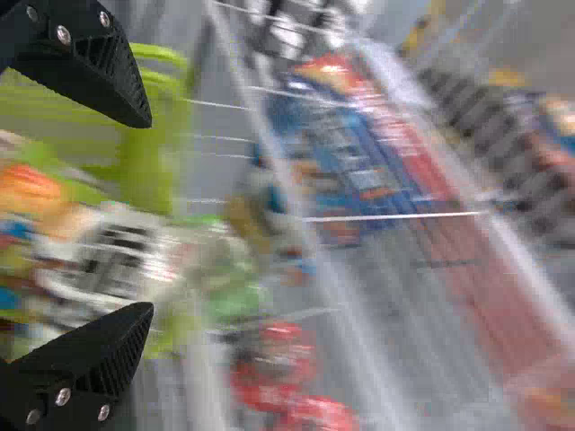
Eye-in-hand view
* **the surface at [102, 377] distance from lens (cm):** 11.0
